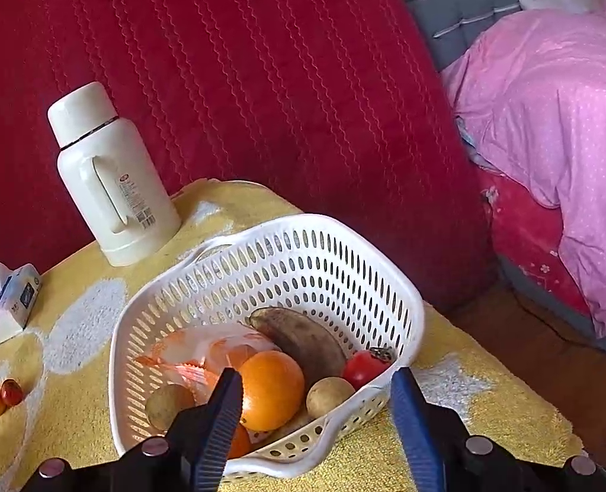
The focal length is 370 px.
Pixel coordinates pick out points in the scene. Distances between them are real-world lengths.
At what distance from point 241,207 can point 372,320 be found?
0.318 m

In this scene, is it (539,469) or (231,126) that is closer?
(539,469)

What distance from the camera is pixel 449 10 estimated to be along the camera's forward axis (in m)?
1.151

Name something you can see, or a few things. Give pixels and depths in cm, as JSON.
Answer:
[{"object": "tomato", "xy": [364, 366], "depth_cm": 17.8}, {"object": "pink duvet", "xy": [584, 123], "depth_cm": 64.8}, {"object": "dark banana", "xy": [300, 333], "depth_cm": 22.5}, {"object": "white perforated basket", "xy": [294, 265], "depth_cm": 27.0}]

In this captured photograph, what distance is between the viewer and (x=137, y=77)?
77.7 centimetres

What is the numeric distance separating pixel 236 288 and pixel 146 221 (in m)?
0.250

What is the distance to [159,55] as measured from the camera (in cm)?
78.2

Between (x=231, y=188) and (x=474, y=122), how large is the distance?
35.40 inches

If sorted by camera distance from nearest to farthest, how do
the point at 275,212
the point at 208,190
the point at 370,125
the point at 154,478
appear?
1. the point at 154,478
2. the point at 275,212
3. the point at 208,190
4. the point at 370,125

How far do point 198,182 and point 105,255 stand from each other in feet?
0.681

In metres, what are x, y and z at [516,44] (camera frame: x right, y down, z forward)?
(0.738, -0.743, 0.983)

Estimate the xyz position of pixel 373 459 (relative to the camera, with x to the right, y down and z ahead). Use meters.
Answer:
(0.037, 0.113, 0.167)

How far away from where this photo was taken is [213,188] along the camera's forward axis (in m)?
0.570

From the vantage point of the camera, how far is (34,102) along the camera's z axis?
27.41 inches

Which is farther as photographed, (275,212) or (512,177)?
(512,177)

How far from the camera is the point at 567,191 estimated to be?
734 mm

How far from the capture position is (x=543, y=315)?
96.2cm

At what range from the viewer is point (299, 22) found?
85.8 cm
